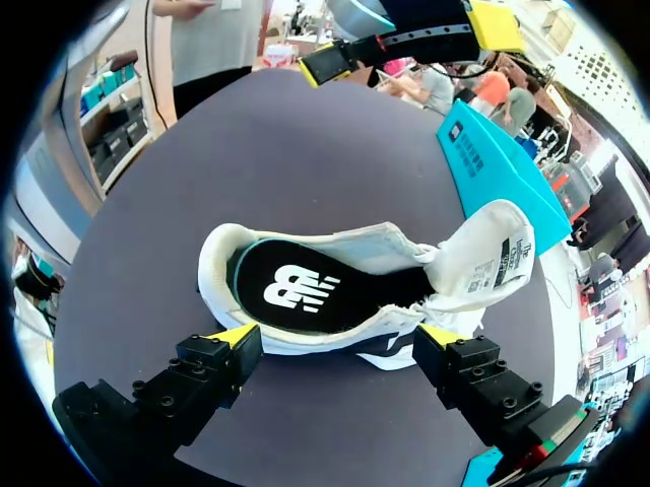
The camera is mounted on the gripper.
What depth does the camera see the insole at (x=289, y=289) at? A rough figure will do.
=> About 5 in
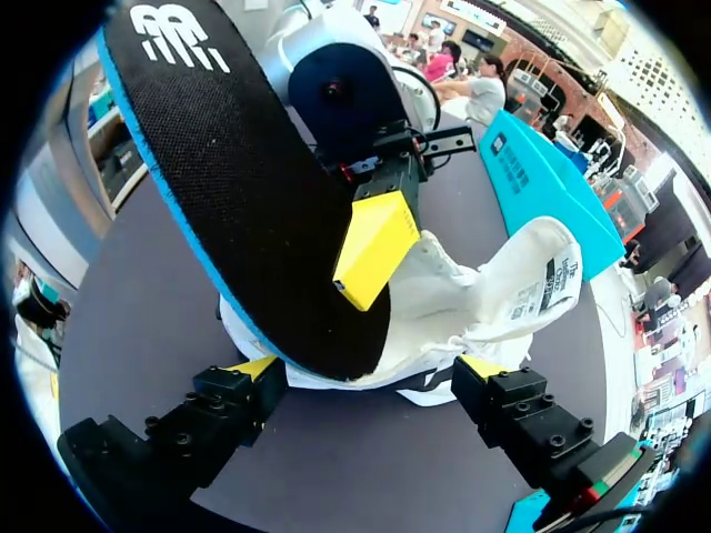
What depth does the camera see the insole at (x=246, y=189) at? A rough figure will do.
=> About 2 in
